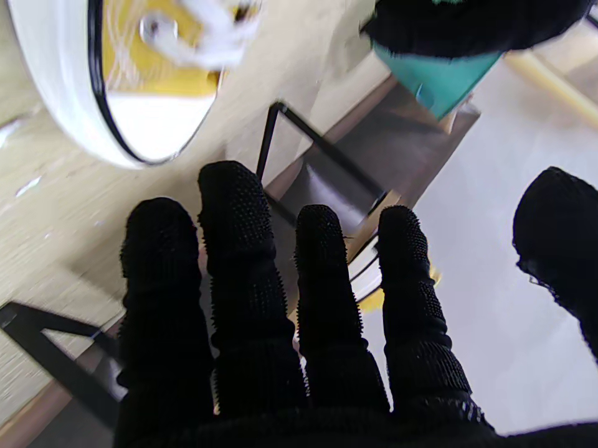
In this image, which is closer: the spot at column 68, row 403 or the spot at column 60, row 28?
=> It looks like the spot at column 60, row 28 is nearer.
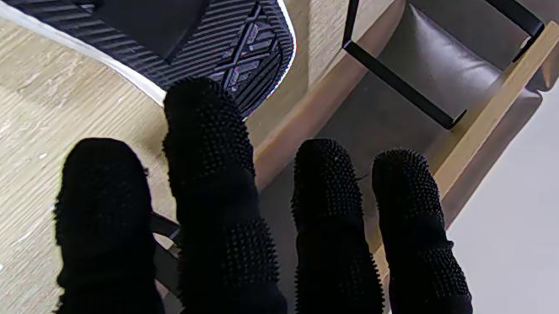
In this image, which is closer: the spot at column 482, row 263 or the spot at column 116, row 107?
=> It looks like the spot at column 116, row 107 is nearer.
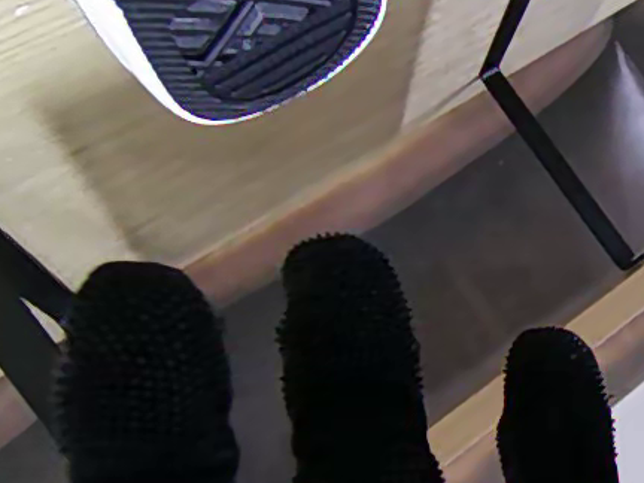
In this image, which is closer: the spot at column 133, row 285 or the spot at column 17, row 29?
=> It looks like the spot at column 133, row 285 is nearer.
